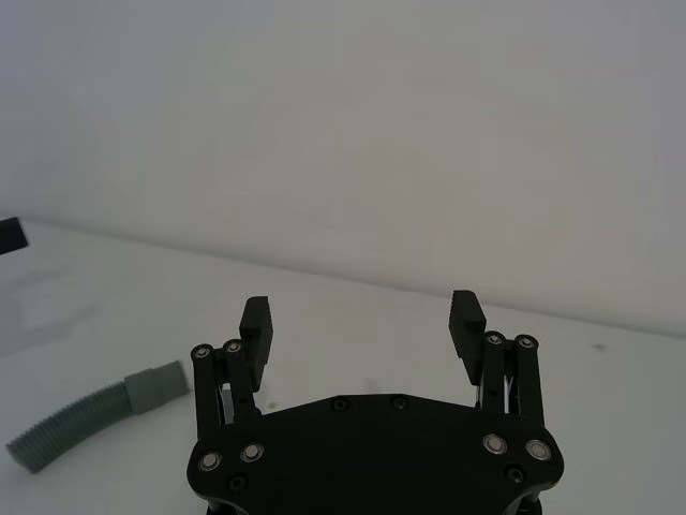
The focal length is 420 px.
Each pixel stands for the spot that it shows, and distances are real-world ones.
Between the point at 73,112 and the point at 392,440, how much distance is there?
47.0cm

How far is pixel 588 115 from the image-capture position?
0.307m

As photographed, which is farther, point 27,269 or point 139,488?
point 27,269

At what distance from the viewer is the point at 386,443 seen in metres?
0.102

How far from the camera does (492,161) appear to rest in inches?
13.47

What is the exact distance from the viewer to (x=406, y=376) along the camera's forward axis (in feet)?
1.022

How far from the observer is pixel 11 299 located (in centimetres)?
35.7

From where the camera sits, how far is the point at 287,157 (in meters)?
0.389

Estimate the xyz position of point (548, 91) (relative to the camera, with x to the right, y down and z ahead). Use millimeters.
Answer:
(149, -122, 307)

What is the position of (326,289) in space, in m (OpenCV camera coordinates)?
(-0.017, 0.029, 0.392)

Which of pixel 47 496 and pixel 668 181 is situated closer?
pixel 47 496

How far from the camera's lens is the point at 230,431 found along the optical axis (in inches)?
4.17

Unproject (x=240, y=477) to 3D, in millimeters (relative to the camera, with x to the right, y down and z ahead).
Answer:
(-24, 51, 96)

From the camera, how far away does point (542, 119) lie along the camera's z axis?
1.036ft

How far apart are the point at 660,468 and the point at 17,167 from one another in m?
0.656

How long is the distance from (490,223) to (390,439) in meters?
0.301

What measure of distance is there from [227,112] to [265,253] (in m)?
0.146

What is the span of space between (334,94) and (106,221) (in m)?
0.316

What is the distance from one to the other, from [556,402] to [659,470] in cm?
6.6

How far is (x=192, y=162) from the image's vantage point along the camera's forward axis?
1.376 ft
